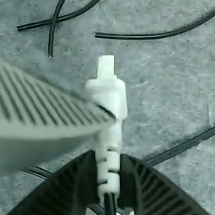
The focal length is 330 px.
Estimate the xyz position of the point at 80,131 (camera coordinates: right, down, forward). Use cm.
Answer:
(-0.6, 0.6, 7.7)

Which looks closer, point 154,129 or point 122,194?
point 122,194

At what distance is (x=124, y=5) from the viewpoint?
26.0cm

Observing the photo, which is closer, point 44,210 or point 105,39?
point 44,210

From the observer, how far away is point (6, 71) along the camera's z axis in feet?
0.223

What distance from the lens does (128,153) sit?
225 mm

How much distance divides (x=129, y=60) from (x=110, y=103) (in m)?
0.139

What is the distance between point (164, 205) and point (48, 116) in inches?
1.87

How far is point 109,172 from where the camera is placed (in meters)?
0.117

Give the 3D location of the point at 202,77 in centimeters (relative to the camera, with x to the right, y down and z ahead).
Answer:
(7.1, -2.3, 24.0)

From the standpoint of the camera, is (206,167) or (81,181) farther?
(206,167)

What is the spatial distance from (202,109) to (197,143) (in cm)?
2.6

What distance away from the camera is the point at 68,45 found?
9.84 inches

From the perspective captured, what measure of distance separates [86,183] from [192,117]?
0.137 meters

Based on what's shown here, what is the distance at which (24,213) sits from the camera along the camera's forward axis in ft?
0.302

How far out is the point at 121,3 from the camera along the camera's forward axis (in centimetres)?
26.0

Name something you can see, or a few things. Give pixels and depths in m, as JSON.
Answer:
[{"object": "white two-prong plug", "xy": [106, 91], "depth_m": 0.112}]

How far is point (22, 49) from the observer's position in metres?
0.250
